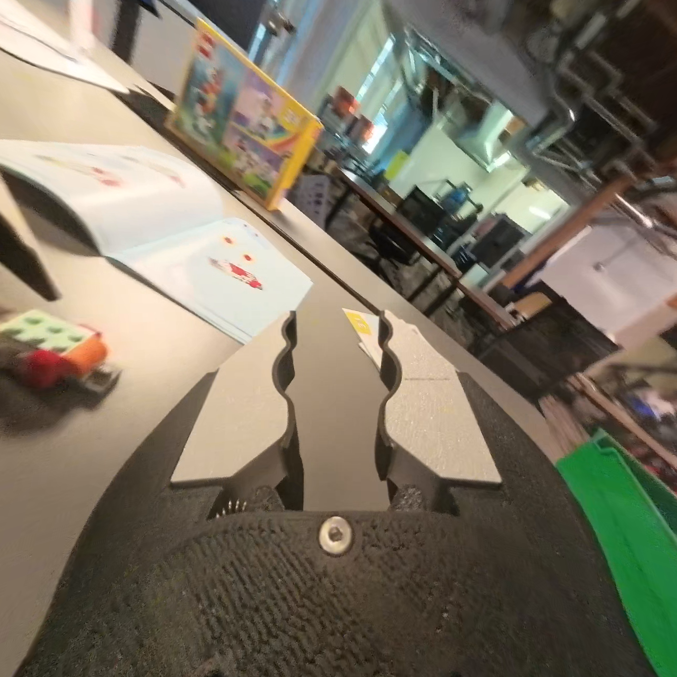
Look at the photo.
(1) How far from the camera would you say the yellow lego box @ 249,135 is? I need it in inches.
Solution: 16.2
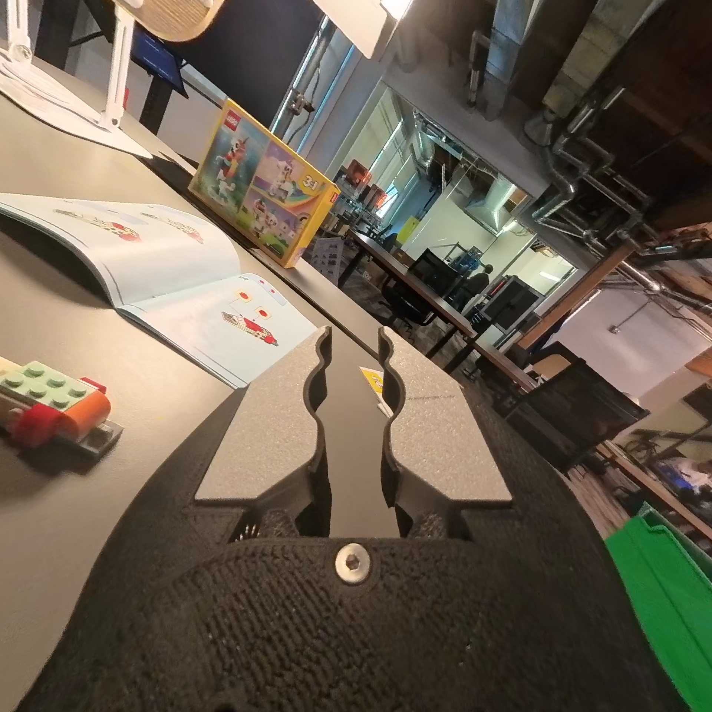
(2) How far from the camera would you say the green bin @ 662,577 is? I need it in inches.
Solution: 7.8
